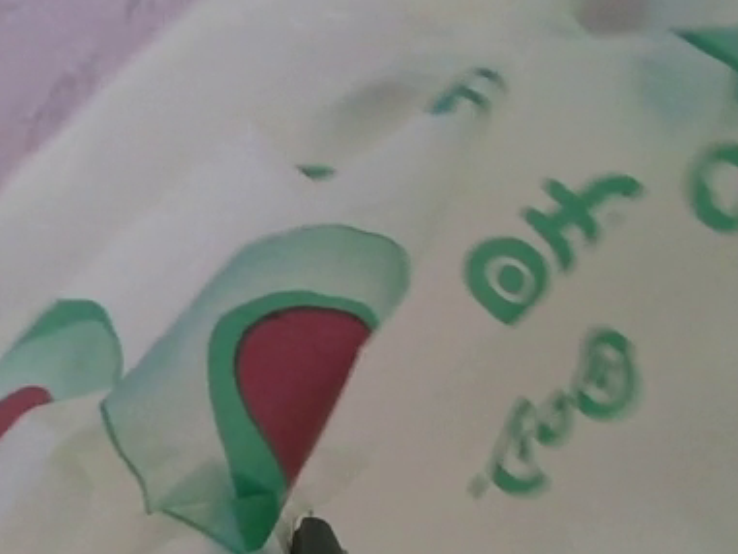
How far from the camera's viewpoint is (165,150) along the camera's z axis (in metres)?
0.393

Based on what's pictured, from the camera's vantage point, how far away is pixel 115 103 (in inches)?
16.75

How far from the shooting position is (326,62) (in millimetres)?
357

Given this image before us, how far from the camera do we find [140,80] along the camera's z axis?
0.421m

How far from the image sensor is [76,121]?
17.36 inches

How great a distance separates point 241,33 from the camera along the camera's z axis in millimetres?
393

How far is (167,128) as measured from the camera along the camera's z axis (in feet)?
1.308

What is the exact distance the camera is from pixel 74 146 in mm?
435
